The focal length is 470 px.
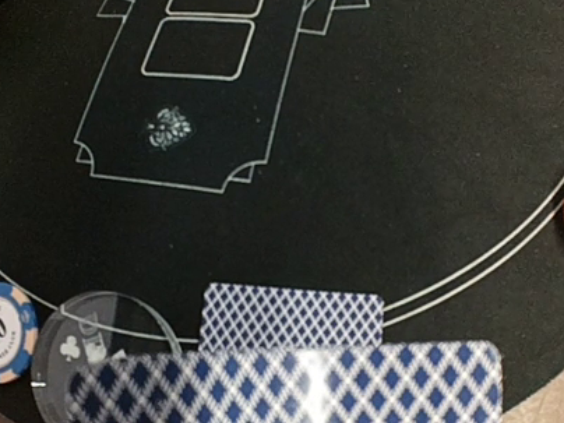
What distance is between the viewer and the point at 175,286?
6.51 inches

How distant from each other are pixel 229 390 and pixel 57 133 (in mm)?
178

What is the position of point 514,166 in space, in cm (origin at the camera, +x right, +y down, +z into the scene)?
(8.9, -1.9, 16.6)

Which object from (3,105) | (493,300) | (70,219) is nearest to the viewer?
(493,300)

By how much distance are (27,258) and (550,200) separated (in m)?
0.211

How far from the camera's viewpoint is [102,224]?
0.177 m

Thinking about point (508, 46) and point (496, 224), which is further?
point (508, 46)

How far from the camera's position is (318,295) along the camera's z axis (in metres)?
0.158

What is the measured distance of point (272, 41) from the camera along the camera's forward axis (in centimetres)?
19.5

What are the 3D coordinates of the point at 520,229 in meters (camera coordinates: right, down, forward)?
(0.088, 0.005, 0.158)

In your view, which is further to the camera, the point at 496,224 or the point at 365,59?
the point at 365,59

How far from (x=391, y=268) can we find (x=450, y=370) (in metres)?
0.101

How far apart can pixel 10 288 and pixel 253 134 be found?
11.3 centimetres

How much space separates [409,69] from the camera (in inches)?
7.25

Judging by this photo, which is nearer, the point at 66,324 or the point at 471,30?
the point at 66,324

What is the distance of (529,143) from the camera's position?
168mm

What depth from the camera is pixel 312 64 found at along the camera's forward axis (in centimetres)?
18.9

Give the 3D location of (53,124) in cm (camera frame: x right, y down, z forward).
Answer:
(-10.4, -4.1, 19.6)

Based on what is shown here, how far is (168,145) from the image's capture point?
18.4 centimetres

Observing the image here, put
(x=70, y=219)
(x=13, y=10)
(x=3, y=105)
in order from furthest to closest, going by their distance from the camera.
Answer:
1. (x=13, y=10)
2. (x=3, y=105)
3. (x=70, y=219)

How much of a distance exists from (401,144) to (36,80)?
0.174m

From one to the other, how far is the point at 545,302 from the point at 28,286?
0.200 metres

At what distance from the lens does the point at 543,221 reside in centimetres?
15.8
